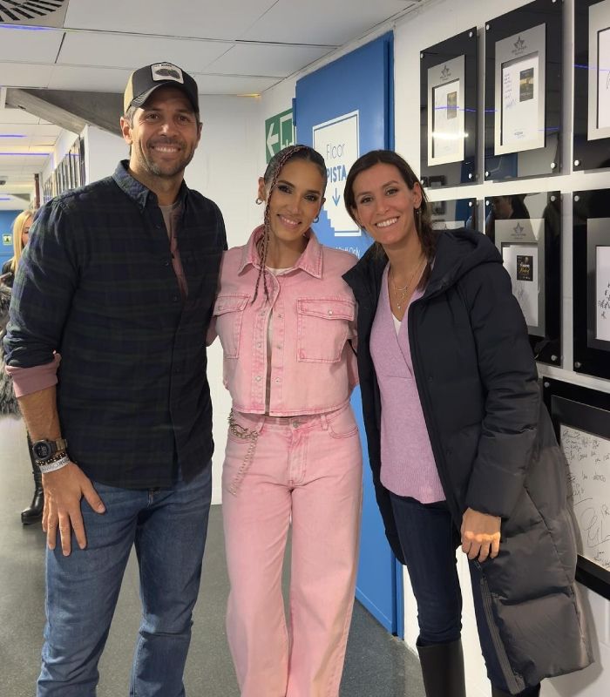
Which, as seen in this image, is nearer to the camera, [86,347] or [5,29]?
[86,347]

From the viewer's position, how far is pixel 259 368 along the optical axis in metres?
2.01

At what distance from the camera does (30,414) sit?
182 centimetres

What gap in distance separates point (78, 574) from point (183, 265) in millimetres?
796

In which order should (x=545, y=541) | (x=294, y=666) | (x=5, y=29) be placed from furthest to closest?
1. (x=5, y=29)
2. (x=294, y=666)
3. (x=545, y=541)

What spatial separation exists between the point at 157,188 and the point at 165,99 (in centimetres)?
22

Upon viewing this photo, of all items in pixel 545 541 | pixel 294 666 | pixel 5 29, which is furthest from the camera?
pixel 5 29

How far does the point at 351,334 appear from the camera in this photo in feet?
6.98

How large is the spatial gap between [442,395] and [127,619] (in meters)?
2.01

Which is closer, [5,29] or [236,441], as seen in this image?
[236,441]

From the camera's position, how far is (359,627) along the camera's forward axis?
10.2 feet

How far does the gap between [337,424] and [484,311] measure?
507 millimetres

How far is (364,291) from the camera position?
6.57 feet

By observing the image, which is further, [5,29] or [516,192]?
[5,29]

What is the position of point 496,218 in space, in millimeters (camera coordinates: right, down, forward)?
(531, -362, 2145)

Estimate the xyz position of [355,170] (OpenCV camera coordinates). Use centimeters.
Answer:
(13, -46, 200)

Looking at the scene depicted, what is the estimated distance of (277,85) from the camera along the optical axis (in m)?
3.96

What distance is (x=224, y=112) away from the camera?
429 cm

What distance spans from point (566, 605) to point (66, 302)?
1.34 m

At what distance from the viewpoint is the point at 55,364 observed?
185 cm

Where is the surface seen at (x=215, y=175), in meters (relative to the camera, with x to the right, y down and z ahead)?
(-0.50, -0.98, 4.35)

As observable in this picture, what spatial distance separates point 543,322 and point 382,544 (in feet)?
4.66

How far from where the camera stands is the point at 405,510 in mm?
1989
